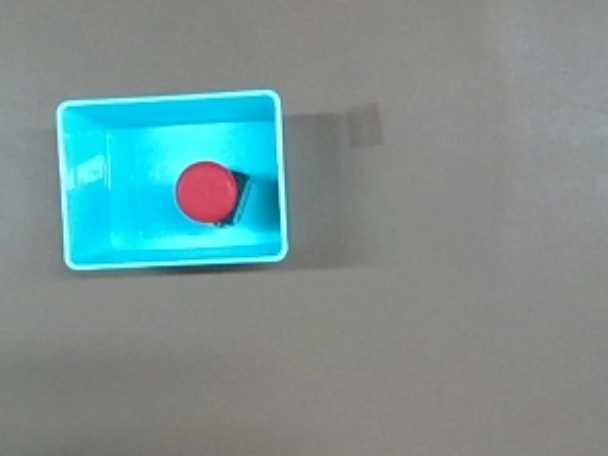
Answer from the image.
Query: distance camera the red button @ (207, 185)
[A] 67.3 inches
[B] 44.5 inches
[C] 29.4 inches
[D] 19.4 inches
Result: D
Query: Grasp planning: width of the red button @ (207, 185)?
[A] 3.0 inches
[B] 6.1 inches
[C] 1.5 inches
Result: C
